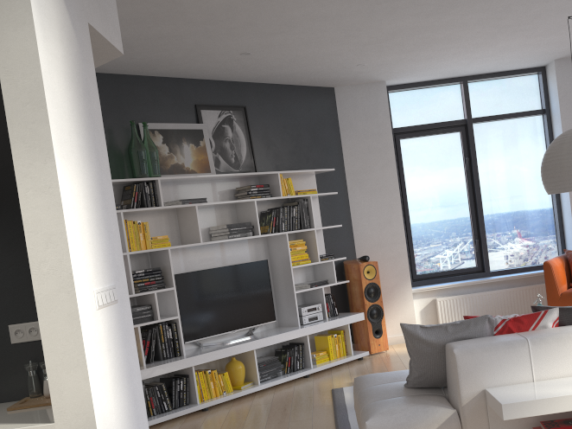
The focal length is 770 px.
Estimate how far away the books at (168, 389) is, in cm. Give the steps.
Edge pixels: (162, 378), (172, 409)
Real span: about 28.4 cm
Apparent span = sqrt((172 - 162)^2 + (409 - 378)^2) = 33 px
Distance = focal length * real span / apparent span = 770 * 28.4 / 33 = 662.7 cm
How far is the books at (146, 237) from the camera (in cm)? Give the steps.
Edge pixels: (145, 222), (148, 249)
Real span: about 23.4 cm
Apparent span = sqrt((148 - 145)^2 + (249 - 222)^2) = 27 px
Distance = focal length * real span / apparent span = 770 * 23.4 / 27 = 667.3 cm
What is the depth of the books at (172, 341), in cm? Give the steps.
Edge pixels: (170, 323), (176, 356)
Real span: about 29.5 cm
Apparent span = sqrt((176 - 170)^2 + (356 - 323)^2) = 34 px
Distance = focal length * real span / apparent span = 770 * 29.5 / 34 = 668.1 cm
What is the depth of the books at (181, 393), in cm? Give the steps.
Edge pixels: (182, 380), (179, 406)
Real span: about 23.2 cm
Apparent span = sqrt((182 - 179)^2 + (406 - 380)^2) = 26 px
Distance = focal length * real span / apparent span = 770 * 23.2 / 26 = 687.1 cm
